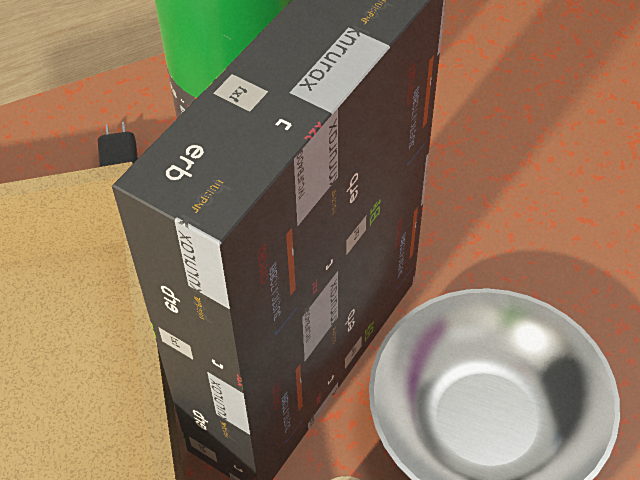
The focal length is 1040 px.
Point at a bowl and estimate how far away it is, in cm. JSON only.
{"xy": [493, 391], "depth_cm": 68.1}
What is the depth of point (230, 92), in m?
0.469
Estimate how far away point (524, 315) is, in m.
0.686
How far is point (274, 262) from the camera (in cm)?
48.3
